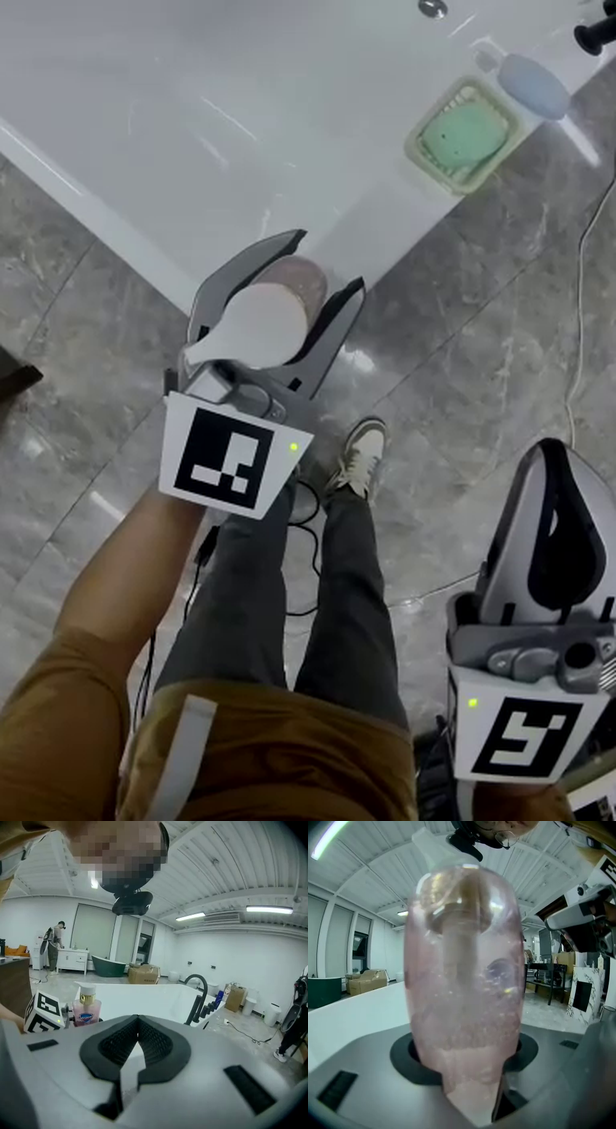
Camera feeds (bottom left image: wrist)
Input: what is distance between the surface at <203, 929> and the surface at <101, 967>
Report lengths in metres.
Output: 4.18
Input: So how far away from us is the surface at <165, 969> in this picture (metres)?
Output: 4.95
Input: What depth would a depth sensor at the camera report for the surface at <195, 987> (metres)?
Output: 3.59
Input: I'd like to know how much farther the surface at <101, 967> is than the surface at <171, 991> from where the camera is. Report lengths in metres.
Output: 1.36
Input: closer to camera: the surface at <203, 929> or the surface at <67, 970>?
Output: surface at <67, 970>
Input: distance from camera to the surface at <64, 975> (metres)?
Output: 1.97
